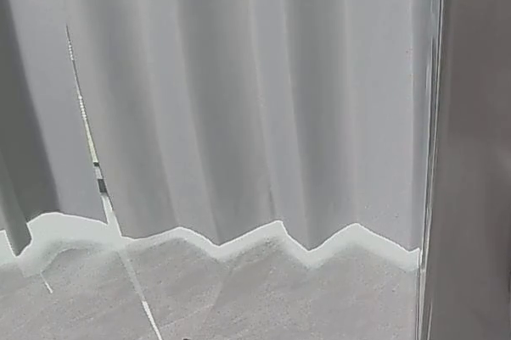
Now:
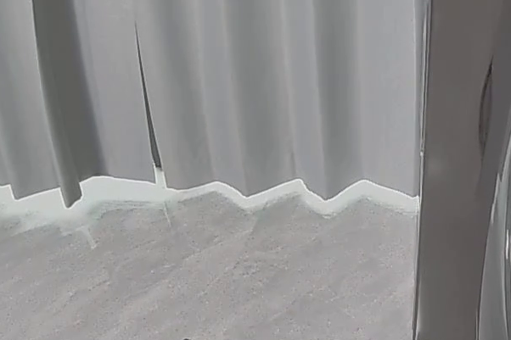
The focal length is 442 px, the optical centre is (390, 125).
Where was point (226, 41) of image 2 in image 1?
[182, 61]
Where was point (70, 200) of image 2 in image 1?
[18, 245]
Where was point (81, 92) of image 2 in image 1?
[23, 121]
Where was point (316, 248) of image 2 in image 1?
[293, 321]
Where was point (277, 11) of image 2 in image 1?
[245, 23]
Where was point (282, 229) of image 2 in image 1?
[254, 292]
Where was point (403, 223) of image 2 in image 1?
[402, 286]
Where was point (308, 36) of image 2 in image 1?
[282, 56]
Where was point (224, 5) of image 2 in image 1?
[178, 17]
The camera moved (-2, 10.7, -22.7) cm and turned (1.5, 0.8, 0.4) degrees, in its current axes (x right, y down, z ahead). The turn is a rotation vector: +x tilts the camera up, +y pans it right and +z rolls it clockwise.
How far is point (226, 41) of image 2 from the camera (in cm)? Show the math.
In image 1: (182, 61)
Lens distortion: too large to triangulate
Depth ≈ 106.0 cm
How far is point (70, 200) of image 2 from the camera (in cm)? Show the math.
In image 1: (18, 245)
Lens distortion: too large to triangulate
Depth ≈ 102.0 cm
